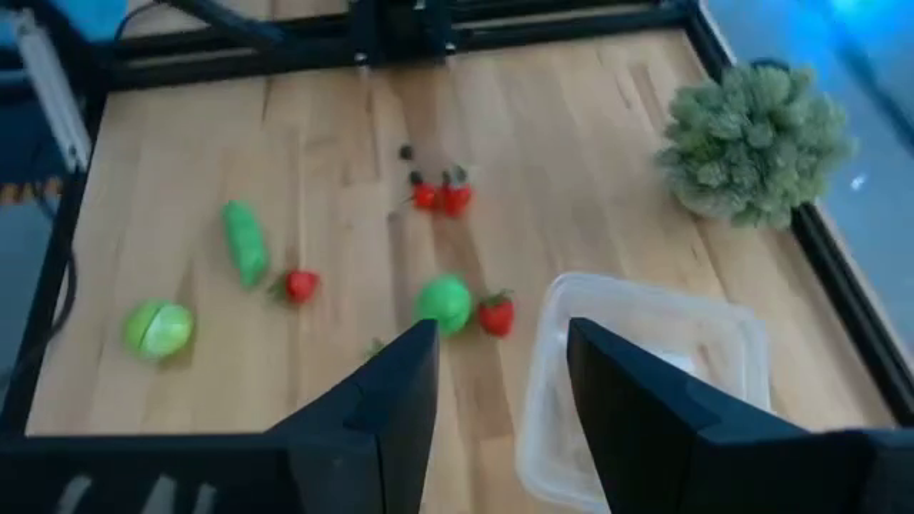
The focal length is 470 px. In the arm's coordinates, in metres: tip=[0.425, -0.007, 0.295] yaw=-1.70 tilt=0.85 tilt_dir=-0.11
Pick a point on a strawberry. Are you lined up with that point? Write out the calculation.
Strawberry: at (496, 306)
Going straight down, the gripper lands at: (487, 459)
Gap right in the picture ~ 0.009 m
Gap up in the picture ~ 0.119 m
Picture right, in the arm's axes = (cos(yaw), sin(yaw)) = (cos(-1.70), sin(-1.70)) = (-0.129, -0.992)
Picture up, in the arm's axes = (-sin(yaw), cos(yaw)) = (0.992, -0.129)
Move = gap right * picture right + gap up * picture up = 0.009 * (-0.129, -0.992) + 0.119 * (0.992, -0.129) = (0.117, -0.024) m
New position = tip + move = (0.425, -0.007) + (0.117, -0.024) = (0.542, -0.031) m
Distance to move = sqrt(0.117**2 + (-0.024)**2) = 0.119 m
Lined up (within 0.02 m)? 0.119 >= 0.02, so no
